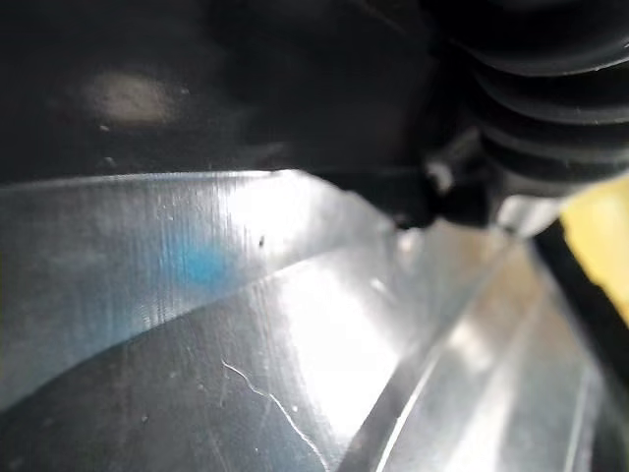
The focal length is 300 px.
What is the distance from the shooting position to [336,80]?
6.5 cm

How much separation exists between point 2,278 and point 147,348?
0.02m

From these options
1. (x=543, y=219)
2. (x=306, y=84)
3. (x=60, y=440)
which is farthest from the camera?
(x=543, y=219)

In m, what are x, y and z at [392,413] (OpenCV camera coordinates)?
(0.018, 0.043, 0.076)

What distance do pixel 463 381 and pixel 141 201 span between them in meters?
0.10

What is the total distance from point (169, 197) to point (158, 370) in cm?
3.4

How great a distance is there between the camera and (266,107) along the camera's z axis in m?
0.06

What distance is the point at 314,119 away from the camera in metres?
0.07

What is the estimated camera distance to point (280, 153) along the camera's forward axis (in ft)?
0.25

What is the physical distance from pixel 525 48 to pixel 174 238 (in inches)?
2.85

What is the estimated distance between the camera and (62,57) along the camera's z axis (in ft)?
0.14

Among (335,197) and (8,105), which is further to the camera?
(335,197)

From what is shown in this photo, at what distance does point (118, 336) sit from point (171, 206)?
0.03 m

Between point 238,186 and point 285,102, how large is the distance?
0.074 feet

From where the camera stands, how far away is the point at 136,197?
0.196 feet

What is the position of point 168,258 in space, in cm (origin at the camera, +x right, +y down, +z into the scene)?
(-3.2, 0.3, 6.1)

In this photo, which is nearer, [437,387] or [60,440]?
[60,440]

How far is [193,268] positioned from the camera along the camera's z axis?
0.06 m

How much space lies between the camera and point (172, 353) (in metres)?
0.06

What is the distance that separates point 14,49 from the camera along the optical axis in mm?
39

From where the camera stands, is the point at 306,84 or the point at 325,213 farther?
the point at 325,213

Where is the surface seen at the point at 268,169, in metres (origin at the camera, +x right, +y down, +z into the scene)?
(-0.014, -0.020, 0.079)

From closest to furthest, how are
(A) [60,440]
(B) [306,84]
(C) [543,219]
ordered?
(A) [60,440] < (B) [306,84] < (C) [543,219]
